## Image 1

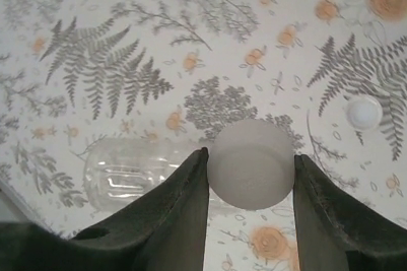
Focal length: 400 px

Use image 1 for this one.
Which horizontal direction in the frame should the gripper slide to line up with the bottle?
left
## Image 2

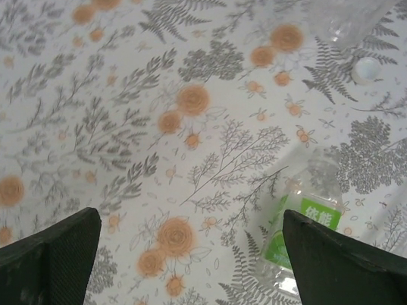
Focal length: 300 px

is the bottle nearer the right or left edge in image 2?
right
